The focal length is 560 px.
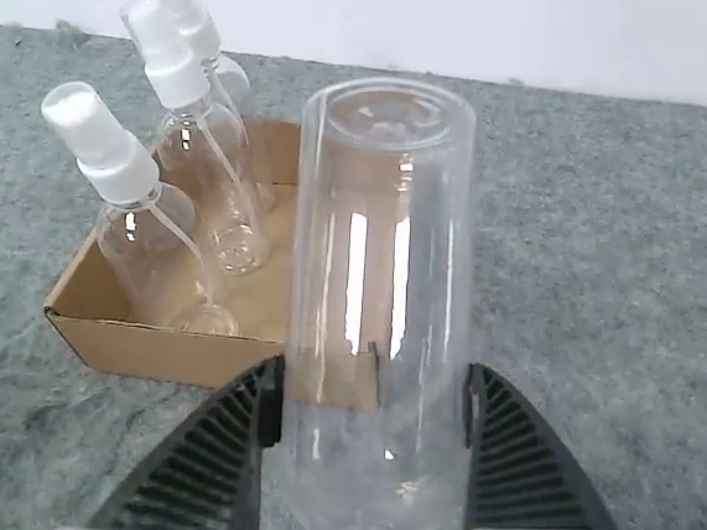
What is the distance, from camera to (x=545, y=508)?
8.4 cm

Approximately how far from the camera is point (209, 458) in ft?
0.309

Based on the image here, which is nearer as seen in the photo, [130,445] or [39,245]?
[130,445]

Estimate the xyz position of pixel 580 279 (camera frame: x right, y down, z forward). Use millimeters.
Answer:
(149, 9, 362)

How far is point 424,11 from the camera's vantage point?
0.505m

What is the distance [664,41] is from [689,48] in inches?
0.89

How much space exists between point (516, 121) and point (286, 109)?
21.5 cm

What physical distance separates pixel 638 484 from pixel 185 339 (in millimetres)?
239

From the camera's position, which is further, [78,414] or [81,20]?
[81,20]

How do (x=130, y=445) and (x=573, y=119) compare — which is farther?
(x=573, y=119)

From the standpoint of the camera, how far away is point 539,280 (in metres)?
0.360

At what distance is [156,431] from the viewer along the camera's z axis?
0.989ft

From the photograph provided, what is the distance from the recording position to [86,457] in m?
0.295

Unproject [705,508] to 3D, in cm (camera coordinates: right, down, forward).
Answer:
(17.4, 12.0, 27.0)

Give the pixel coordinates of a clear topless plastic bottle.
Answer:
(389, 250)

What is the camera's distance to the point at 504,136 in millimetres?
460

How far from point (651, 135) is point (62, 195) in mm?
481

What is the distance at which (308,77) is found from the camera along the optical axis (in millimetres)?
566
